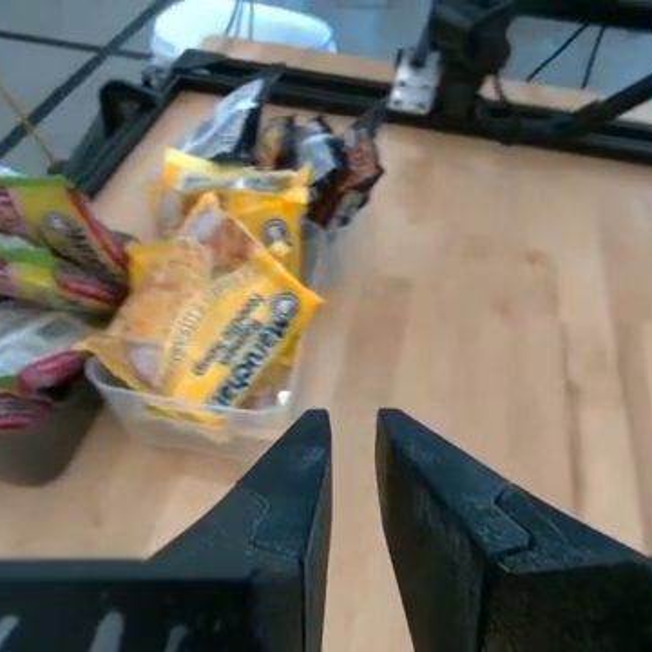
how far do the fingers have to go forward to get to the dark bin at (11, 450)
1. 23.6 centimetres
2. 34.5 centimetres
1. 23.6 centimetres
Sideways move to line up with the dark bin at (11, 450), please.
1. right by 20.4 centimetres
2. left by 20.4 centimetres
2. left by 20.4 centimetres
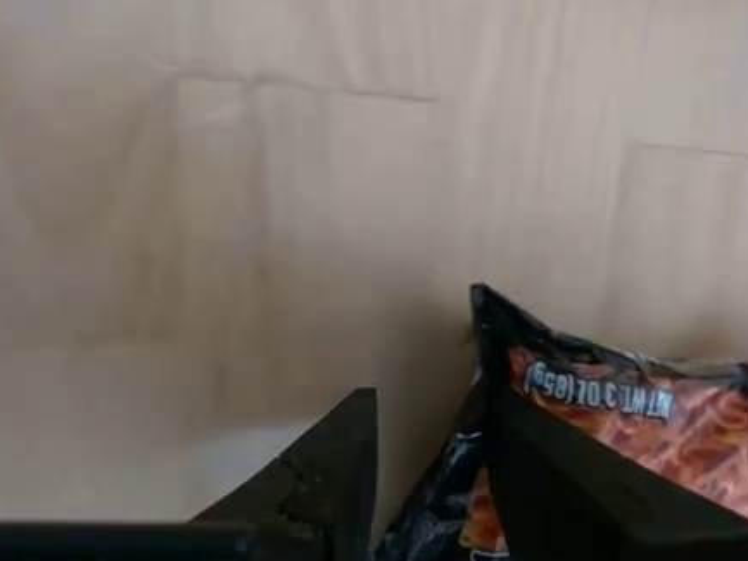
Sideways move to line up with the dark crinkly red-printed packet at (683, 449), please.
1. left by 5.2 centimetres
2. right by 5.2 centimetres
2. right by 5.2 centimetres
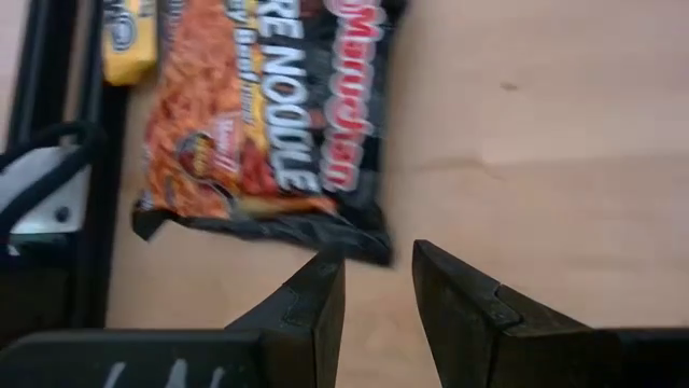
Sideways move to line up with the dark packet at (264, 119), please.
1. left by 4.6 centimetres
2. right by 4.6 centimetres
1. left by 4.6 centimetres
